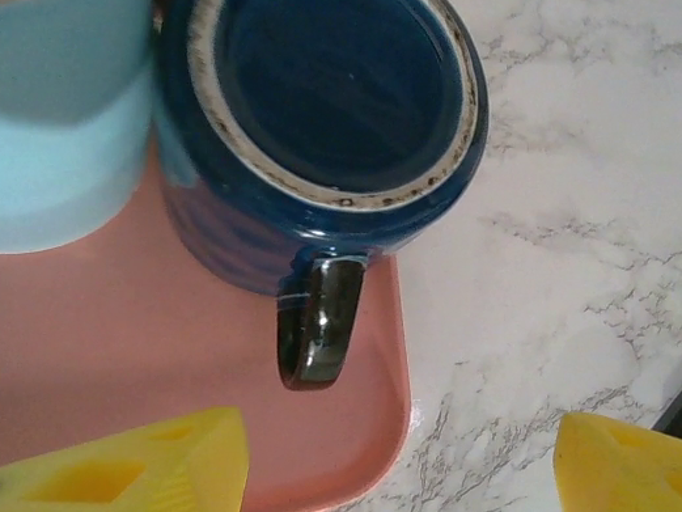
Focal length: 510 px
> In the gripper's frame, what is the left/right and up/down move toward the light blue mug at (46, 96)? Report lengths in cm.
6.6cm left, 5.6cm up
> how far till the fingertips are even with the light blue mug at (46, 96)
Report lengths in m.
About 0.028m
